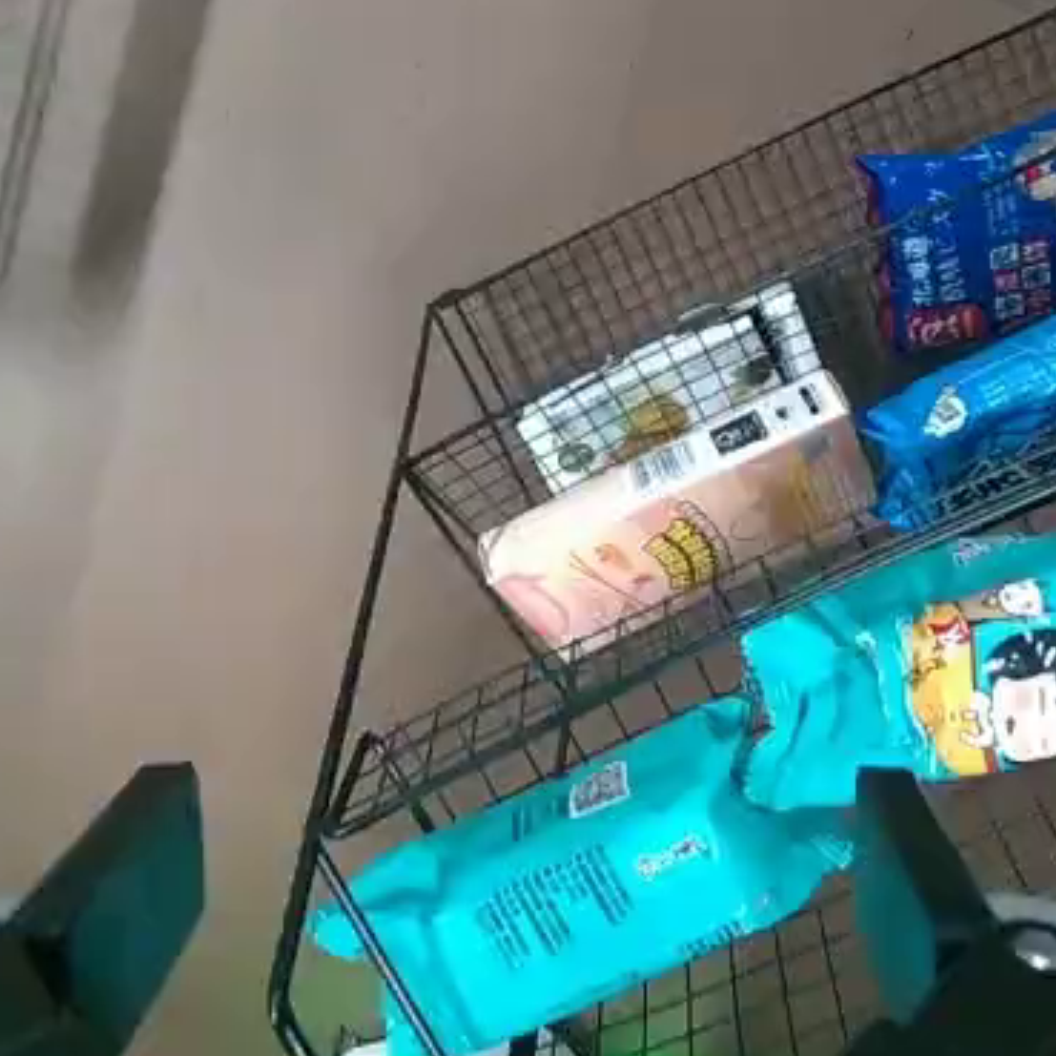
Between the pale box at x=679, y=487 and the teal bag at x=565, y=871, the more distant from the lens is the pale box.
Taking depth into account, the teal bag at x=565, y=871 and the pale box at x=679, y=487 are 19 cm apart.
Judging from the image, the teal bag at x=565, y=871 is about 9 cm long.
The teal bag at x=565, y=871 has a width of 5 cm.
